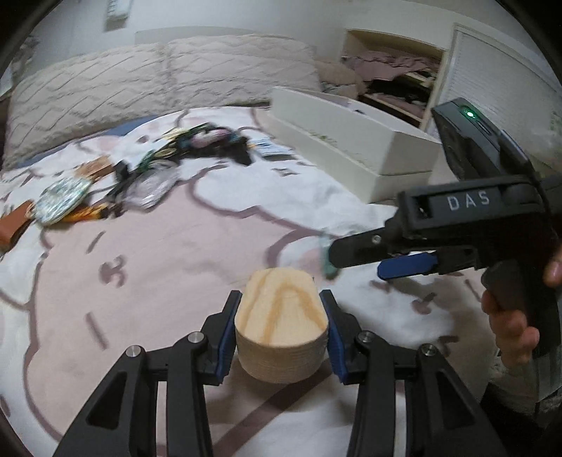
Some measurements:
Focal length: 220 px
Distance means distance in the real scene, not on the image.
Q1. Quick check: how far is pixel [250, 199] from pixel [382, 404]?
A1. Roughly 23.1cm

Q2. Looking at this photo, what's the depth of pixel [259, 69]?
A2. Roughly 63.7cm

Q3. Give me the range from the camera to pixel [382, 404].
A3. Roughly 4.4cm

